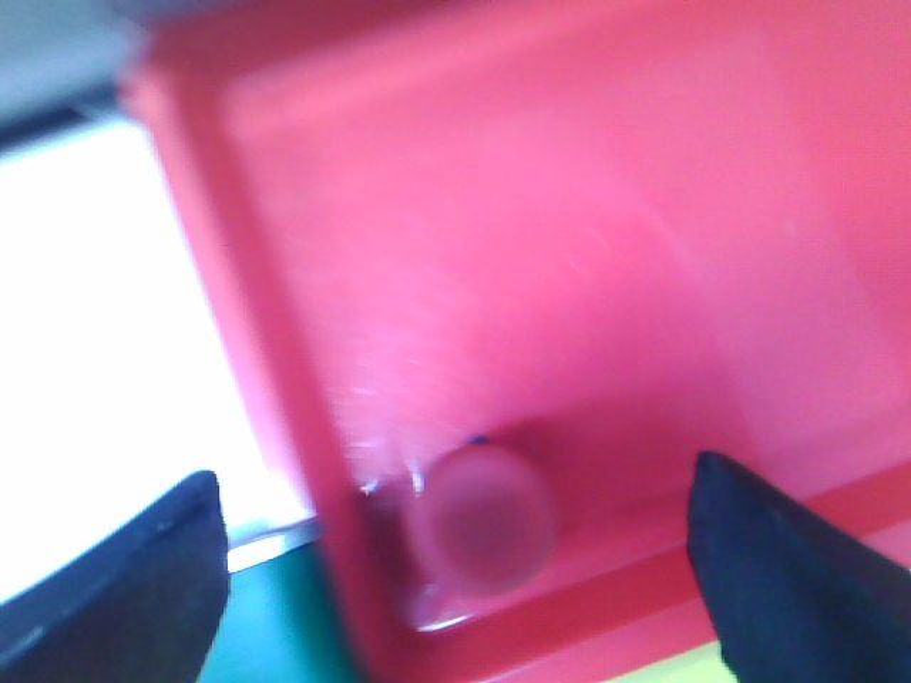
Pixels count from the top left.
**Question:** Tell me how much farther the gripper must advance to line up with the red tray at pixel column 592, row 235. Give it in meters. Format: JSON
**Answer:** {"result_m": 0.18}

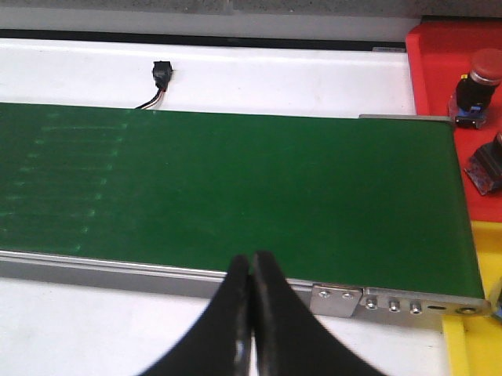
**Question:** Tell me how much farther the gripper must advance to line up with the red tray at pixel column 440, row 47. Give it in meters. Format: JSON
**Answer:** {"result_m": 0.39}

